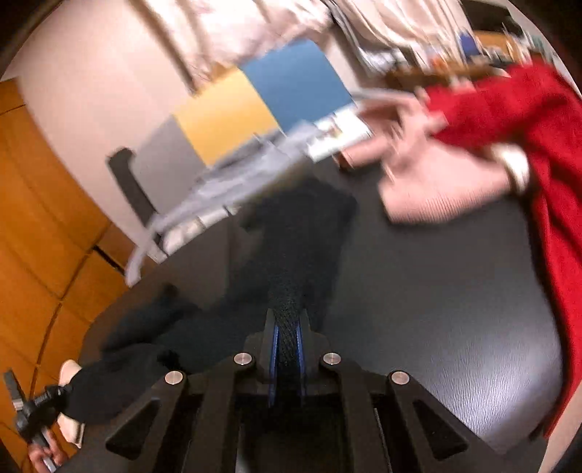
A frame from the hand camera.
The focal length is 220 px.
far object the point at column 381, row 112 vs the point at column 401, row 426 ... the point at column 381, row 112
far object the point at column 376, row 282 vs the point at column 122, row 330 ... the point at column 122, row 330
far object the point at column 179, row 177 vs the point at column 396, row 359 ... the point at column 179, row 177
lens-to-point at column 376, row 128 distance ... 37cm
the point at column 396, row 359 ↔ the point at column 401, row 426 distance ... 12cm
Euclidean the point at column 376, row 128–the point at column 376, row 282 ... 33cm
measured distance the point at column 179, row 177 to the point at column 381, row 112 ... 95cm
